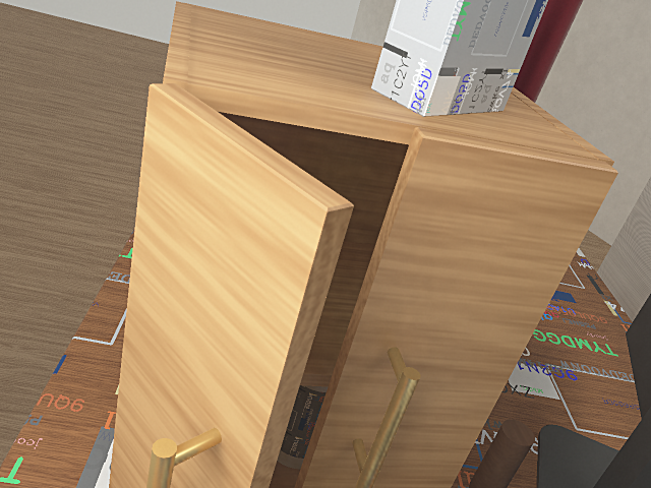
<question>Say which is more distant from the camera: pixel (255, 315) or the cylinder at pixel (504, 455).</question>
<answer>The cylinder at pixel (504, 455).</answer>
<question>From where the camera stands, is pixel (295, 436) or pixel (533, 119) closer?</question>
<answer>Pixel (533, 119).</answer>
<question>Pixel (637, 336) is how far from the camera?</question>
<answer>0.743 metres.</answer>
